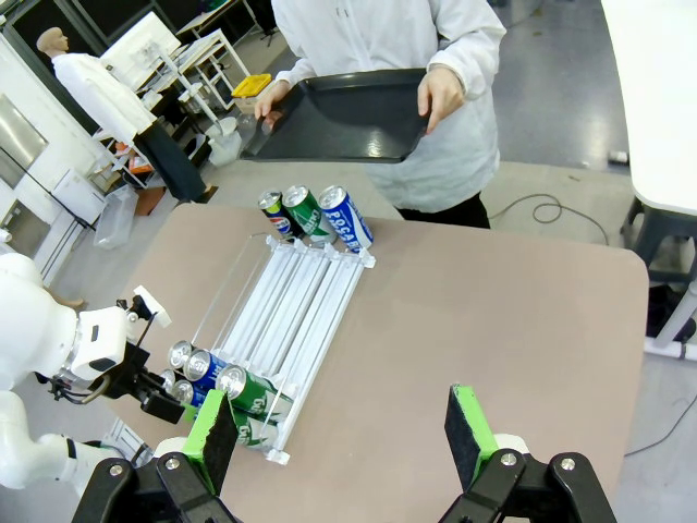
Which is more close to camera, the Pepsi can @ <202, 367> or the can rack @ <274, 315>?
the Pepsi can
